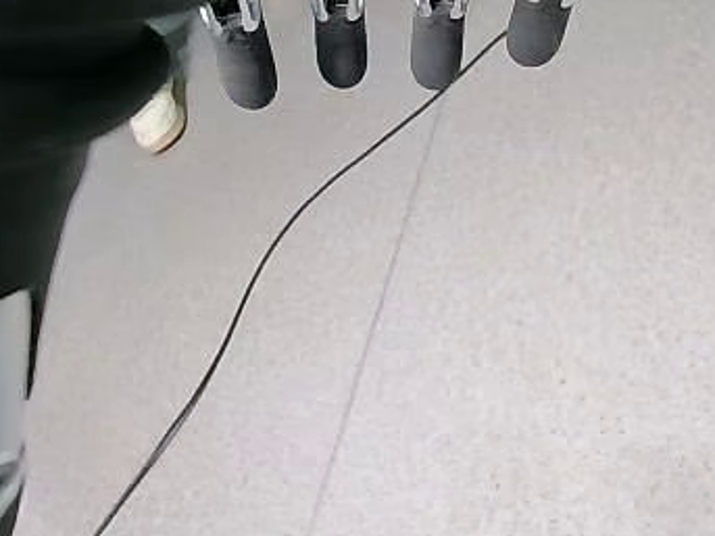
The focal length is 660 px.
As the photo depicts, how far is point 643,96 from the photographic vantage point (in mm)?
585

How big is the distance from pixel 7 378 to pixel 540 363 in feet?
1.667

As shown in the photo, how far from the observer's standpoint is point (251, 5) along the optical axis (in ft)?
0.464

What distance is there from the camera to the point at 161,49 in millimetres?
63

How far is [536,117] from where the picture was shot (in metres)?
0.636

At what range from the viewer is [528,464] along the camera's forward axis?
0.512 m

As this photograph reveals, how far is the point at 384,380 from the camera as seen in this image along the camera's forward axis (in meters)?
0.606

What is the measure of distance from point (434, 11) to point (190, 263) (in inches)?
27.94

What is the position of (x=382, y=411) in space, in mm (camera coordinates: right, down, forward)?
(23, 128, 595)

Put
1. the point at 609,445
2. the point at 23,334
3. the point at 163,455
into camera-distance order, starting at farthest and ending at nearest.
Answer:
the point at 163,455 → the point at 609,445 → the point at 23,334

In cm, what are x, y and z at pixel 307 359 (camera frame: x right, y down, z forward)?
(-5.0, 9.1, 66.7)

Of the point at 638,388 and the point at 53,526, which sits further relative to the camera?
the point at 53,526

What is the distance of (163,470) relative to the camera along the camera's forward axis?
2.336 feet

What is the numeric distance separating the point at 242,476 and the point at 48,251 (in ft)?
2.055

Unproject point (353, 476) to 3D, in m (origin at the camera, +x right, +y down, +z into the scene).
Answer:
(-0.003, 0.181, 0.585)

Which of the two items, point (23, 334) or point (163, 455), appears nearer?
point (23, 334)

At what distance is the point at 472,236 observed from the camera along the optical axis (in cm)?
61.9

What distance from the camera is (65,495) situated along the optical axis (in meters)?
0.788

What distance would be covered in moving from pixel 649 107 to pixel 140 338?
628 mm

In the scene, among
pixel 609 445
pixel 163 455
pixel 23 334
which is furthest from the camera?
pixel 163 455

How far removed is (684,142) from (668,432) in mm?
244

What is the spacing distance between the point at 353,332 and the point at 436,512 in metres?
0.186

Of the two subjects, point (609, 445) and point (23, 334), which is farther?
point (609, 445)
